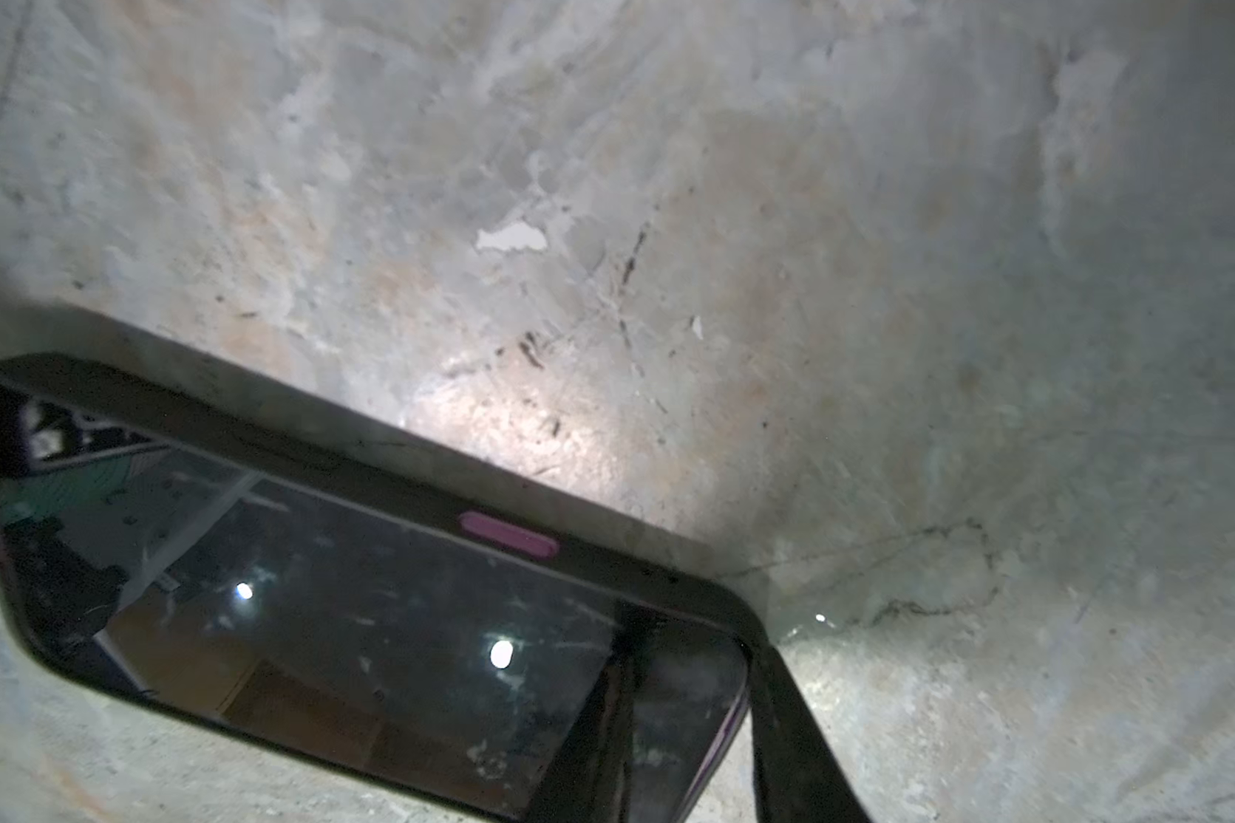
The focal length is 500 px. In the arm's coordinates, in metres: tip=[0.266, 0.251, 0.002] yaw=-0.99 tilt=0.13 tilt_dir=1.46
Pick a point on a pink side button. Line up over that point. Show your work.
Pink side button: pixel (507, 533)
Going straight down, the gripper lands at: (682, 677)
Offset right in the picture ~ -0.032 m
Offset up in the picture ~ 0.026 m
Picture right, in the arm's axes = (cos(yaw), sin(yaw)) = (cos(-0.99), sin(-0.99)) = (0.549, -0.836)
Picture up, in the arm's axes = (-sin(yaw), cos(yaw)) = (0.836, 0.549)
Move = offset right * picture right + offset up * picture up = -0.032 * (0.549, -0.836) + 0.026 * (0.836, 0.549) = (0.004, 0.041) m
New position = tip + move = (0.266, 0.251) + (0.004, 0.041) = (0.270, 0.292) m
Distance to move = sqrt(0.004**2 + 0.041**2) = 0.041 m
Lined up to begin with (within 0.02 m)? 0.041 >= 0.02, so no
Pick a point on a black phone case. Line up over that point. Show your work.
Black phone case: pixel (262, 439)
Going straight down, the gripper lands at: (682, 677)
Offset right in the picture ~ -0.078 m
Offset up in the picture ~ 0.040 m
Picture right, in the arm's axes = (cos(yaw), sin(yaw)) = (cos(-0.99), sin(-0.99)) = (0.549, -0.836)
Picture up, in the arm's axes = (-sin(yaw), cos(yaw)) = (0.836, 0.549)
Move = offset right * picture right + offset up * picture up = -0.078 * (0.549, -0.836) + 0.040 * (0.836, 0.549) = (-0.009, 0.087) m
New position = tip + move = (0.266, 0.251) + (-0.009, 0.087) = (0.257, 0.338) m
Distance to move = sqrt((-0.009)**2 + 0.087**2) = 0.087 m
Lined up to begin with (within 0.02 m)? 0.087 >= 0.02, so no
